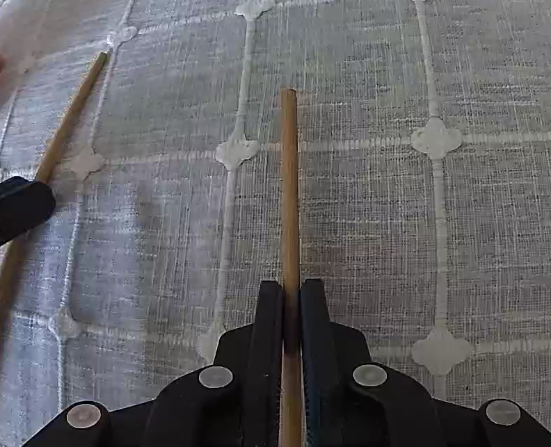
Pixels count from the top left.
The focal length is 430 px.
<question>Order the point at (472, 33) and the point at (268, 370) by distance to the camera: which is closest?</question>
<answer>the point at (268, 370)</answer>
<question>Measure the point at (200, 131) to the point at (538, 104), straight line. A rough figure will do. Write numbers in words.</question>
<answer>thirteen centimetres</answer>
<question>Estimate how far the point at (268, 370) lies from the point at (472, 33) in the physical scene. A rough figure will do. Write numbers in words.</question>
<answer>fourteen centimetres</answer>
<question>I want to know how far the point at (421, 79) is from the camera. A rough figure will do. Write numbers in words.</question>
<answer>fourteen centimetres</answer>
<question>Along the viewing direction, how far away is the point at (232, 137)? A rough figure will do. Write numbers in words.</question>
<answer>sixteen centimetres</answer>
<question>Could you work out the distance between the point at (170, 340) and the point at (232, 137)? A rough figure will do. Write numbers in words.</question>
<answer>eight centimetres</answer>
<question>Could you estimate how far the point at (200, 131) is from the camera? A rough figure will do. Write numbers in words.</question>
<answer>sixteen centimetres</answer>
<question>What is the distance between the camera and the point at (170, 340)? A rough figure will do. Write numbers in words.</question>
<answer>fifteen centimetres</answer>
